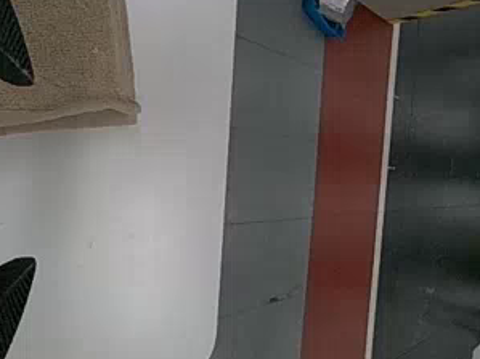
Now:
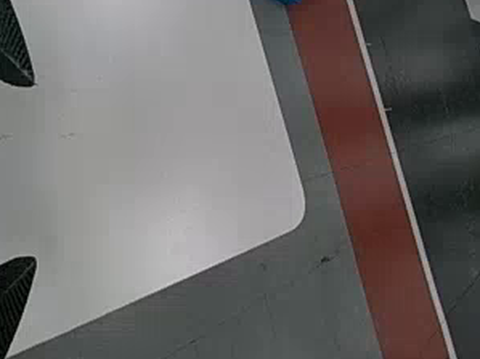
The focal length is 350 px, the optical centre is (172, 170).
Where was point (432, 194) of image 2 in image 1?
[403, 260]
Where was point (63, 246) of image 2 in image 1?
out of view
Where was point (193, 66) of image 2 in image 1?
[126, 205]
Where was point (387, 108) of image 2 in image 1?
[391, 166]
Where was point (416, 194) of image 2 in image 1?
[388, 256]
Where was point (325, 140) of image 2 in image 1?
[316, 184]
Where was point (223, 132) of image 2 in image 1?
[139, 279]
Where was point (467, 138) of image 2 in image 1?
[459, 213]
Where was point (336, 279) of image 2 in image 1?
[278, 320]
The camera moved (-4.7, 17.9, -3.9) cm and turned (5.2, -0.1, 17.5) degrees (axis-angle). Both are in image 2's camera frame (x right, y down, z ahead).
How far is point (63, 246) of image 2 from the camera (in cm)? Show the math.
Same point in image 1: out of view, so can't triangulate
Estimated depth ≈ 24.7 cm
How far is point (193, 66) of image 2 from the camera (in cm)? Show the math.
Same point in image 1: (126, 205)
Lens distortion: small
Corrected for the turn = (126, 205) rotated by (-5.2, 0.1, -17.5) degrees = (144, 249)
Parallax in y = 249 - 66 = 183 px
Pixels from centre = 249 - 170 = 79 px
Depth = (focal length * move down - pixels from centre * move ahead) / parallax = (350 * 17.9 - 79 * (-3.9)) / 183 = (6265 - (-308.1)) / 183 = 6573.1 / 183 = 35.9 cm
